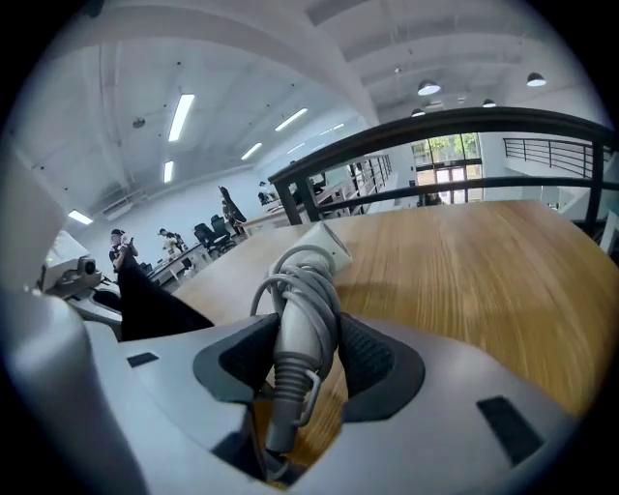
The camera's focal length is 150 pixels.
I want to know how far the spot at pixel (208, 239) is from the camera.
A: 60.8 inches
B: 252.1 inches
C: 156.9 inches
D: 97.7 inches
C
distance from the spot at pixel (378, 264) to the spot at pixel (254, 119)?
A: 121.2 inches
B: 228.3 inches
B
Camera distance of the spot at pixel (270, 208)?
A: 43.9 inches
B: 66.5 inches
B
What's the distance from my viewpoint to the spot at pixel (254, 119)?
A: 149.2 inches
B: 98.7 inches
A
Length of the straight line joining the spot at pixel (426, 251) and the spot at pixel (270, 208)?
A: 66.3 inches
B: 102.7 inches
A
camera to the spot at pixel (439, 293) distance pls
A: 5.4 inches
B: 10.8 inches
A
